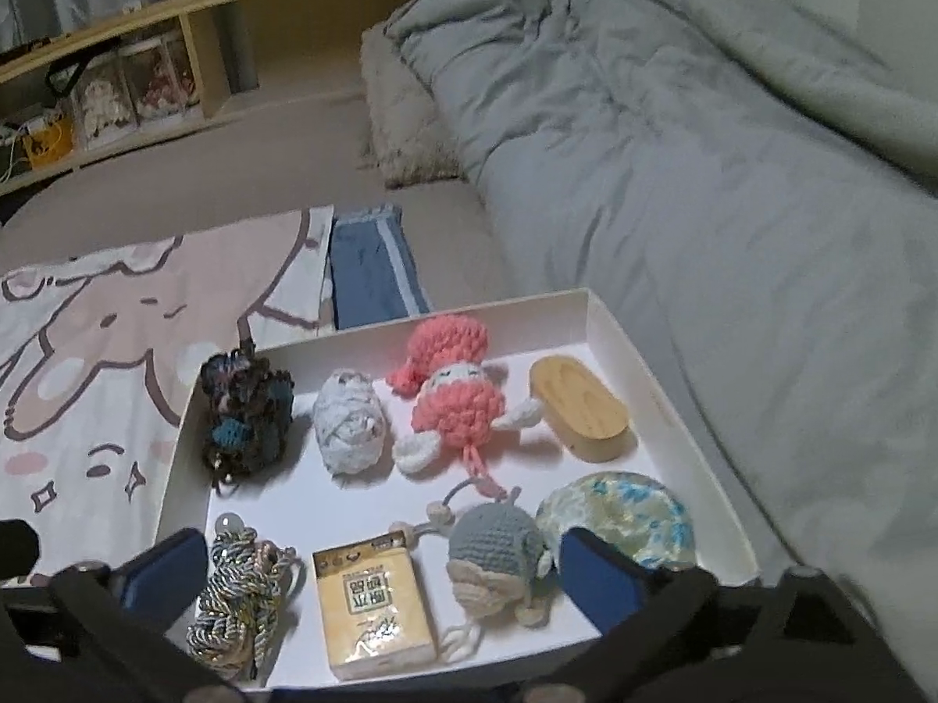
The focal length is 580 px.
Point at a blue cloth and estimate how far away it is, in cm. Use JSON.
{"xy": [372, 267], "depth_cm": 58.7}
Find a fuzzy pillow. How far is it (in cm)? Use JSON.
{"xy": [399, 114], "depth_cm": 79.1}
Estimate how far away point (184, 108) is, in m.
1.116
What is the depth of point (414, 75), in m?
0.795
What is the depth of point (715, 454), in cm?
29.1
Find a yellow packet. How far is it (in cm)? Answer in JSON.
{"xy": [372, 610], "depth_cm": 28.0}
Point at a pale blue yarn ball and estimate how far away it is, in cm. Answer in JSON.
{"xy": [350, 430], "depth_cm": 36.6}
